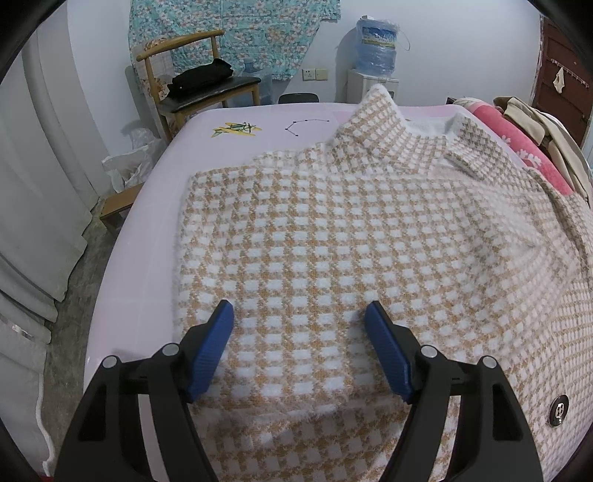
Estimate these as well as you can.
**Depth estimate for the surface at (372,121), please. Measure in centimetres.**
20.1 cm.

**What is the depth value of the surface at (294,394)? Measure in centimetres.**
9.5 cm.

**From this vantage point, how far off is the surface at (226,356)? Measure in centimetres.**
10.6 cm.

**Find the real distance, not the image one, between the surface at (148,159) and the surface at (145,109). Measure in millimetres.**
541 mm.

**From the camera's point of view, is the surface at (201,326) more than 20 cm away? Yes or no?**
No.

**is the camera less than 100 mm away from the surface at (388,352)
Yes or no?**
Yes.

